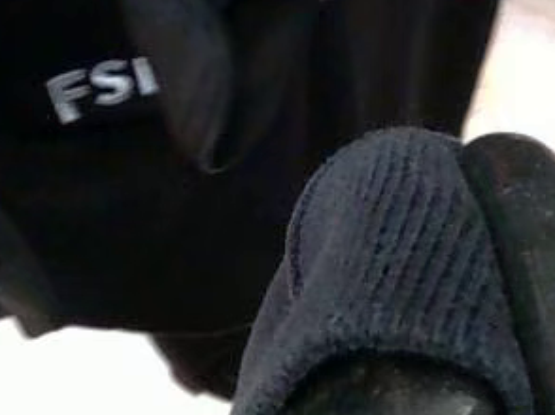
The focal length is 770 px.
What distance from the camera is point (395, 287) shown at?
0.199ft

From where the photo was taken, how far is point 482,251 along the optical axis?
64 millimetres

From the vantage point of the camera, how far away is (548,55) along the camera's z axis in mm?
978

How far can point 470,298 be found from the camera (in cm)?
6.0

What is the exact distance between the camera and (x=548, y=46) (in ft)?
3.233

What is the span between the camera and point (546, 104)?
0.936m

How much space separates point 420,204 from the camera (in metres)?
0.067
